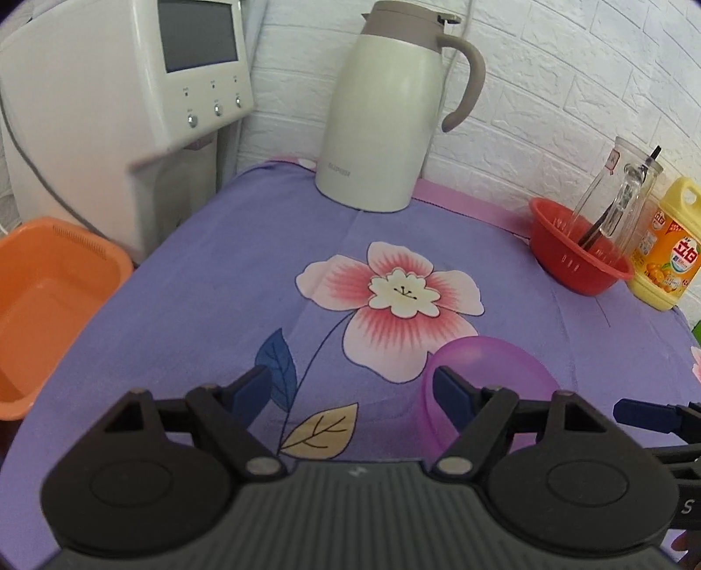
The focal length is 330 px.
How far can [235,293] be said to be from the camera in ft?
0.763

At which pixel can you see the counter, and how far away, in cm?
[246,263], 26.0 cm

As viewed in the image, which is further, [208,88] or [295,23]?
[295,23]

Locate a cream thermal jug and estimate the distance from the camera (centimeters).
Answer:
(377, 110), 31.0 centimeters

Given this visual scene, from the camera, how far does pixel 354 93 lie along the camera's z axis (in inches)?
12.11

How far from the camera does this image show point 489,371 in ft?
0.599

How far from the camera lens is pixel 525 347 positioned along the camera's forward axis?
10.24 inches

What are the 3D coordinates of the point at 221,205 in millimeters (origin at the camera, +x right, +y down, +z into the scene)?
(-150, -91, 319)

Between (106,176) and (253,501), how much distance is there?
40.6cm

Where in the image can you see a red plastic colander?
(570, 268)

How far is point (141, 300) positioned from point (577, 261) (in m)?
0.445

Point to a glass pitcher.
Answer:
(622,202)

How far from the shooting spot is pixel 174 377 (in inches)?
6.65

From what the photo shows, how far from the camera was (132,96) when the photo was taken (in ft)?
0.717

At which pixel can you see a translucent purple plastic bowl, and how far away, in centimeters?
(495, 364), 18.4 centimeters

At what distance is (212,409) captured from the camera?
79mm

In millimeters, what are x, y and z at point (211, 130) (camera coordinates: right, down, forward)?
(-184, -196, 334)

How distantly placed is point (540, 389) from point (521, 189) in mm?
395

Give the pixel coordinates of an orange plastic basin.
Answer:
(48,307)

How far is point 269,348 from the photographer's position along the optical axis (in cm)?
20.4

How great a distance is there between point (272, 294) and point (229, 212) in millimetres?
130

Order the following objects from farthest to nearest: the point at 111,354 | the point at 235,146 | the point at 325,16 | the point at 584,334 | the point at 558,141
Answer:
the point at 235,146, the point at 558,141, the point at 325,16, the point at 584,334, the point at 111,354

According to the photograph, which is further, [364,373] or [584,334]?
[584,334]
